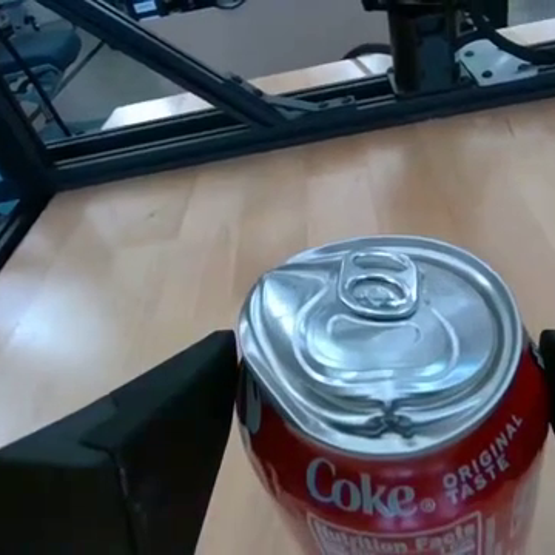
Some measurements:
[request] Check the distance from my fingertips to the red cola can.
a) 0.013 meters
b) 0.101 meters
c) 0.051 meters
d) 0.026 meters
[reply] d) 0.026 meters
